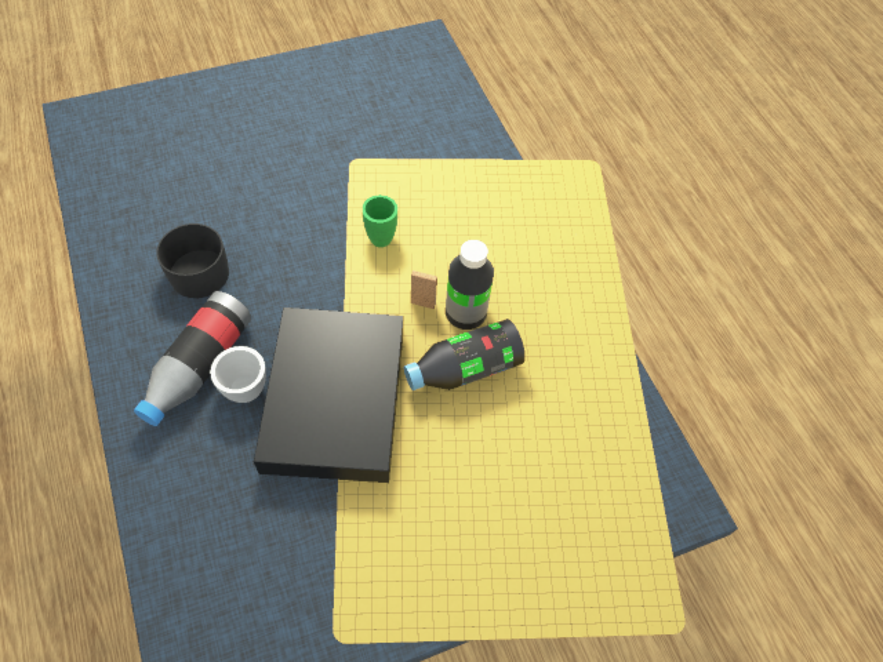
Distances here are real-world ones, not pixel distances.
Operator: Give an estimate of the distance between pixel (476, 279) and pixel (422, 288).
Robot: 8.9cm
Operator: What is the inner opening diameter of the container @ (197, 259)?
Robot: 7.5cm
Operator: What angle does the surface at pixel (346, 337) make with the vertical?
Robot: 90°
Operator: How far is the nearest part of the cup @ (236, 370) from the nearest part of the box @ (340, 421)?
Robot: 0.5cm
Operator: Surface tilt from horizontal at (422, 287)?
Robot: 90°
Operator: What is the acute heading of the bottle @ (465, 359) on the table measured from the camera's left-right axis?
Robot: 23°
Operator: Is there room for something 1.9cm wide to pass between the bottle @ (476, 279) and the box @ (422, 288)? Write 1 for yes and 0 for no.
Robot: 0
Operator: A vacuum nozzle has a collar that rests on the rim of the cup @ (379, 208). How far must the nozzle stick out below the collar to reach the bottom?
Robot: 5.8cm
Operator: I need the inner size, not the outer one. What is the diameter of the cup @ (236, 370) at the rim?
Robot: 5.0cm
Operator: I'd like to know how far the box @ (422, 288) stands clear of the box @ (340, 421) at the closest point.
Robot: 4.2cm
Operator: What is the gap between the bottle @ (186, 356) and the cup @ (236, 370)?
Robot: 0.7cm
